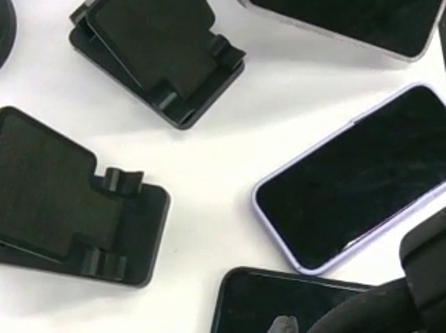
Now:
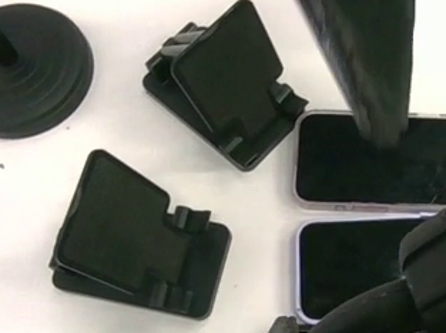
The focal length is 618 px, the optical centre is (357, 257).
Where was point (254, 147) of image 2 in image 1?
[190, 103]
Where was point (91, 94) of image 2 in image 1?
[15, 53]
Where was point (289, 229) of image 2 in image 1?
[236, 190]
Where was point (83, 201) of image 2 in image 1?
out of view
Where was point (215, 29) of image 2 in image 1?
out of view
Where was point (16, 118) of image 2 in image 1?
out of view
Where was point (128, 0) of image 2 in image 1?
out of view
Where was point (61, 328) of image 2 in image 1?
out of view
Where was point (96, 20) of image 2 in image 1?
out of view
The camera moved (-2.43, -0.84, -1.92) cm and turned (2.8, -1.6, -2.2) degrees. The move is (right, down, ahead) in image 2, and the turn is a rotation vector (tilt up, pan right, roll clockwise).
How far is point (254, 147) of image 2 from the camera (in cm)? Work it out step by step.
In image 1: (190, 103)
Lens distortion: small
Without the rotation = (190, 103) rotated by (-2.8, 1.6, 2.2) degrees = (215, 130)
Parallax in x = 215 - 254 = -39 px
Pixels from centre = 215 - 357 = -142 px
Depth = (focal length * move right - pixels from centre * move ahead) / parallax = (618 * (-2.43) - (-142) * (-1.92)) / (-39) = (-1501.74 - 272.64) / (-39) = -1774.38 / (-39) = 45.5 cm
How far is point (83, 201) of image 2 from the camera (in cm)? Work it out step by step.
In image 1: out of view, so can't triangulate
Depth by eye: about 33.4 cm
